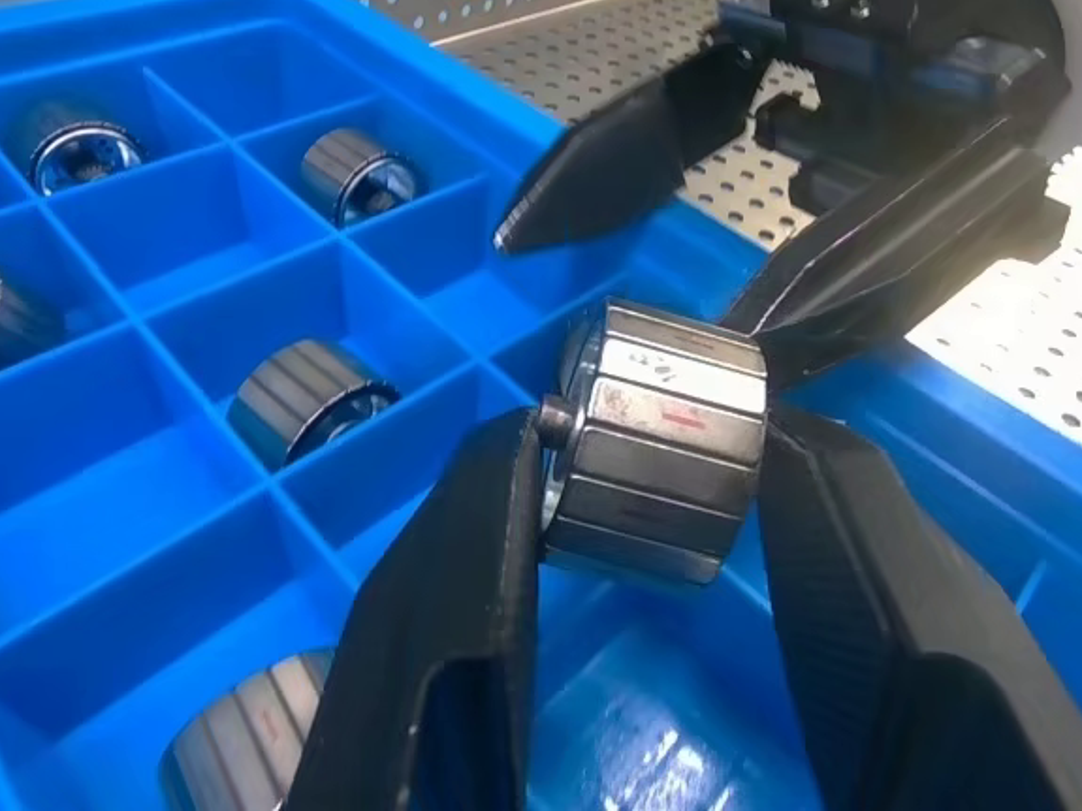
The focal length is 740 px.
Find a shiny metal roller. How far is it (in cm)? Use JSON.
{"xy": [358, 179], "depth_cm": 22.3}
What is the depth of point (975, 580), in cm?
6.4
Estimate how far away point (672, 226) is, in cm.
18.3
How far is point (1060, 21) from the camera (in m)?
0.14
